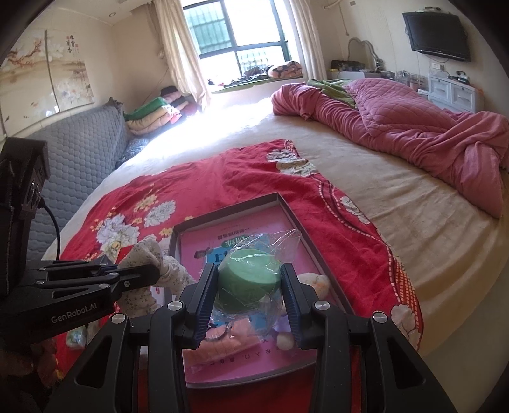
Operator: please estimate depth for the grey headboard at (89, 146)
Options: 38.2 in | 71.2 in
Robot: 38.2 in
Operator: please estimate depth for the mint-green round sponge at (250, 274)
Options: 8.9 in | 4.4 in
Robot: 4.4 in
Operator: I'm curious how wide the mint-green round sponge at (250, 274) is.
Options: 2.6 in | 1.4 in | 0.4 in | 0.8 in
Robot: 1.4 in
